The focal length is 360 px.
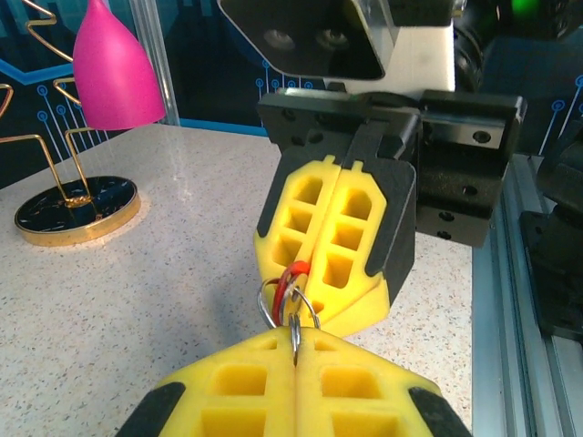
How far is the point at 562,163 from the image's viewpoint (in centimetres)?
31.0

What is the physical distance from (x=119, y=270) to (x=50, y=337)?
0.09m

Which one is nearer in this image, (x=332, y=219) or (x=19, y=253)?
(x=332, y=219)

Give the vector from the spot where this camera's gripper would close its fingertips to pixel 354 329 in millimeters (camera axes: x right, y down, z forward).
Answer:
(21, 6, 34)

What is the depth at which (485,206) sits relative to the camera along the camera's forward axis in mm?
141

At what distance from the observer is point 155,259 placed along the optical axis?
16.19 inches

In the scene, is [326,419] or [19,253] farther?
[19,253]

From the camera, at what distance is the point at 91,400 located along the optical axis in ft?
0.89

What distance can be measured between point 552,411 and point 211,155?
582 millimetres

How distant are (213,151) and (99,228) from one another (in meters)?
0.28

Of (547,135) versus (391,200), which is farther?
(547,135)

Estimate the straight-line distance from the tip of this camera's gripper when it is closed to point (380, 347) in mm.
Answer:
235

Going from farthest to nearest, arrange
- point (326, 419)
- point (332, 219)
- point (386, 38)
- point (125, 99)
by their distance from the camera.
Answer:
1. point (125, 99)
2. point (332, 219)
3. point (386, 38)
4. point (326, 419)

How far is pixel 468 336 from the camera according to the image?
0.31 metres

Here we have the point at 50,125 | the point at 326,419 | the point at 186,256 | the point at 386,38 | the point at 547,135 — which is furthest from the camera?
the point at 50,125

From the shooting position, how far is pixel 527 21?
17.7 centimetres

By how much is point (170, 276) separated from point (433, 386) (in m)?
0.36

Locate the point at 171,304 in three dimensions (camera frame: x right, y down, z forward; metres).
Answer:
(-0.119, 0.086, 0.352)

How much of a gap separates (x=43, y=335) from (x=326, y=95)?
34.2 centimetres

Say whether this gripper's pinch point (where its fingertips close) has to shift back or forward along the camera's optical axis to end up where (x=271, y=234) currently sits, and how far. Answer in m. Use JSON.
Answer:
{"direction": "forward", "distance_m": 0.037}

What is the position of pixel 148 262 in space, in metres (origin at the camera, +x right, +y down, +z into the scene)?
(-0.164, 0.051, 0.407)

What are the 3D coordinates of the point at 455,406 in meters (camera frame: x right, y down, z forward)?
(0.121, 0.138, 0.258)

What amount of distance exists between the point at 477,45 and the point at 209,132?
65.1cm

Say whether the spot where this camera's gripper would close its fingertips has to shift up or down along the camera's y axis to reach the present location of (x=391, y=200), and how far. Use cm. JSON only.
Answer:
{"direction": "up", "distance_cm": 4.0}

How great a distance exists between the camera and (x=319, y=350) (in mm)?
81

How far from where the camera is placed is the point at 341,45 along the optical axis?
97 millimetres

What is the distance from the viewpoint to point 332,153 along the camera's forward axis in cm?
13.1
